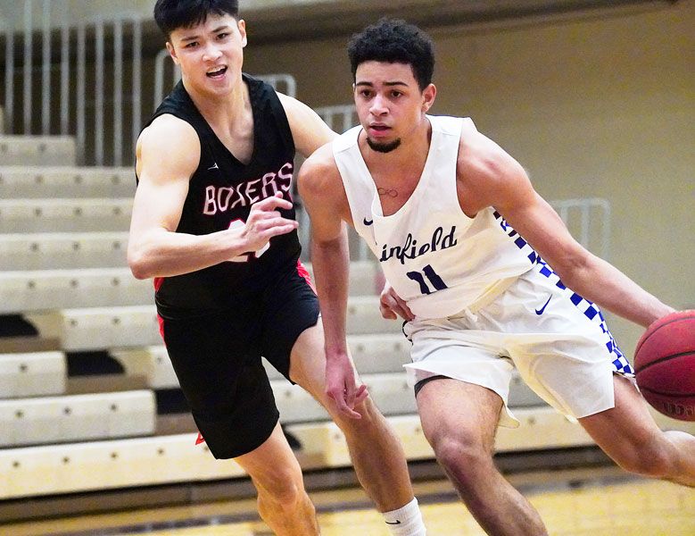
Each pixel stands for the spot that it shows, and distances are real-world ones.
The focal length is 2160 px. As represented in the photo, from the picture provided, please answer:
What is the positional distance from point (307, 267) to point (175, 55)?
8154 millimetres

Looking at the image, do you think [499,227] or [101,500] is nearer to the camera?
[499,227]

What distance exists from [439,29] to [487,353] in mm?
12064

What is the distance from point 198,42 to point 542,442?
775cm

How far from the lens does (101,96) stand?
19547mm

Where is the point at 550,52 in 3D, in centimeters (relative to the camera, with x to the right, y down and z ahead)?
(169, -179, 1794)

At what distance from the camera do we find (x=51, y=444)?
12.6 metres

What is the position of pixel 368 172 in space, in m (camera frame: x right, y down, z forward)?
(0.06, -0.30, 6.80)

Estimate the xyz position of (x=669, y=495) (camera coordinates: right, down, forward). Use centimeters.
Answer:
(184, 129, 1231)

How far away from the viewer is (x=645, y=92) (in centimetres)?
1720

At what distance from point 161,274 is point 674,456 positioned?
73.6 inches

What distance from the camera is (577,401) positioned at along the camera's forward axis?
704 cm

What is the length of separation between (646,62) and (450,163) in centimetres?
1075

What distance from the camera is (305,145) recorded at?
7.67 m

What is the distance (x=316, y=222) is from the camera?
709cm

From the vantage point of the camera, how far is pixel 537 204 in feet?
21.5

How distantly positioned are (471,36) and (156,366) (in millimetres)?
6127

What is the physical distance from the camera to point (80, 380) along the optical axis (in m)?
14.0

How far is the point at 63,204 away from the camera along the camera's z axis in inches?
618

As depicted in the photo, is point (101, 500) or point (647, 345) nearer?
point (647, 345)

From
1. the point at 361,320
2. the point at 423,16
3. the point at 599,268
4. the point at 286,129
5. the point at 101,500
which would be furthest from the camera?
the point at 423,16

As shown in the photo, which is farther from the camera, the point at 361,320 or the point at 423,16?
the point at 423,16

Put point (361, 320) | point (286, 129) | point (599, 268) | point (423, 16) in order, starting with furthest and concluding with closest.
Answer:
point (423, 16)
point (361, 320)
point (286, 129)
point (599, 268)
